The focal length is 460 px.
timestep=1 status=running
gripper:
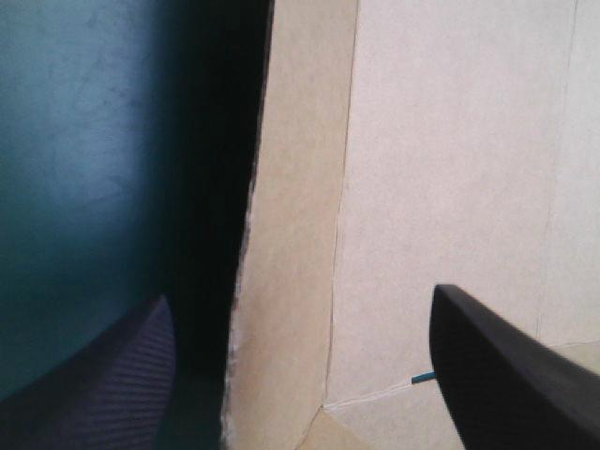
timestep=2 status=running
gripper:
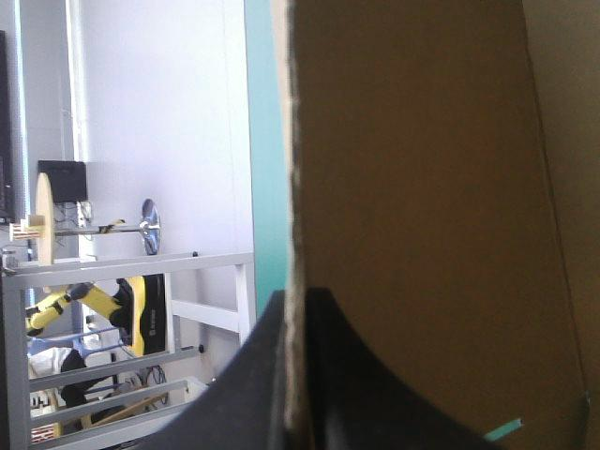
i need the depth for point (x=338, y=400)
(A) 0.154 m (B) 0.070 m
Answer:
B
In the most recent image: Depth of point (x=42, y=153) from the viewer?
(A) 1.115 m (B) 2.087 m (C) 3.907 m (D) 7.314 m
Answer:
C
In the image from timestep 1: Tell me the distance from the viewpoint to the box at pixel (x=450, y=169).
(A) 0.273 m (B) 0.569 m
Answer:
A
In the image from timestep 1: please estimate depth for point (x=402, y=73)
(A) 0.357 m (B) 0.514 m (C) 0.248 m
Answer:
C
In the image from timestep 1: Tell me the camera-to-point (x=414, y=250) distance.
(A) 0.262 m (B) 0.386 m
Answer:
A
